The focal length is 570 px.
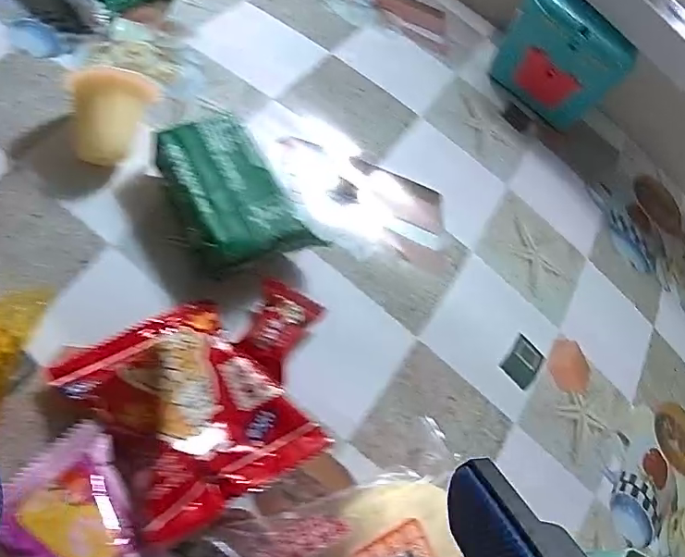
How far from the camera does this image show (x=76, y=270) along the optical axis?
0.22 metres

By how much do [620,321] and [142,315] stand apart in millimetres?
273

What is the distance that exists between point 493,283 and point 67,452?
0.723ft

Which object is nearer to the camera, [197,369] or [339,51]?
[197,369]

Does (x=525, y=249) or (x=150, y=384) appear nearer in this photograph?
(x=150, y=384)

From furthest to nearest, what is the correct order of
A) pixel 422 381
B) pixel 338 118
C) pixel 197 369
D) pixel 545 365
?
pixel 338 118, pixel 545 365, pixel 422 381, pixel 197 369

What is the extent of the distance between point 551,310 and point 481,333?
0.05 metres

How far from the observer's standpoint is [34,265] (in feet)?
0.72

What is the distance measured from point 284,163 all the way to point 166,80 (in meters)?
0.08

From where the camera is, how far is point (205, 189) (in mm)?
234

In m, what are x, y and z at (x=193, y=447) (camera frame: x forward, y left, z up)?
(0.173, 0.047, -0.055)

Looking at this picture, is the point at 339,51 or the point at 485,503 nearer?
the point at 485,503

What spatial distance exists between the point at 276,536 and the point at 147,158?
181 mm

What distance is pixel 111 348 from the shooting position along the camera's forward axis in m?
0.21

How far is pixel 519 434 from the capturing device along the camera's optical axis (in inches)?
10.42

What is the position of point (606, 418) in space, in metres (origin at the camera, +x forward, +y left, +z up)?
(0.288, -0.151, -0.074)

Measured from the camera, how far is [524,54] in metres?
0.34

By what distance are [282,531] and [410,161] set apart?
8.19 inches

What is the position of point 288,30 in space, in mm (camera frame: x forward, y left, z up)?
(330, 28, 154)

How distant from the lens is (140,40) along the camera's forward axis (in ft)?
0.95

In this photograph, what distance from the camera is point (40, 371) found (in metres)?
0.20

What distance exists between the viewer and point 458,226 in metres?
0.30

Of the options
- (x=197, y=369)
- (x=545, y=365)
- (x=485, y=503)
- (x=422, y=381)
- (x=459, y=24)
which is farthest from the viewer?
(x=459, y=24)
